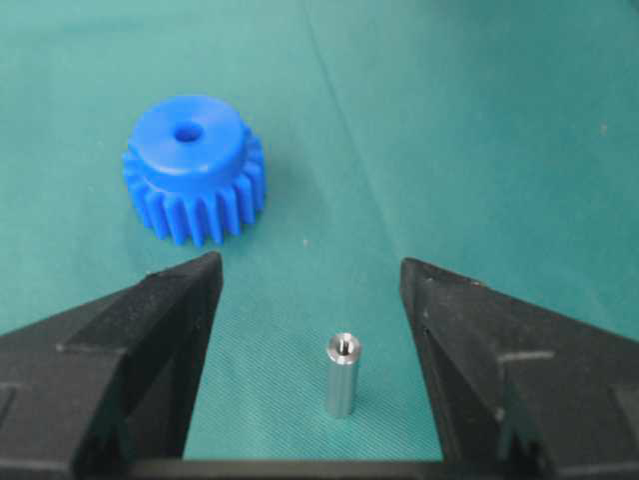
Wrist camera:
1. Camera distance of the point at column 517, row 144 in millimetres?
345
2. Find the real distance, not the image one, between the point at column 220, row 142 and the point at column 517, row 144. [millimetres]
162
3. If I'm looking through this camera, how far away is the point at column 442, row 375 in millimetres?
122
4. Camera-wise, the point at column 220, row 142 or the point at column 149, row 408, which is closer?
point at column 149, row 408
5. The point at column 212, row 358 — depth in millimetres?
270
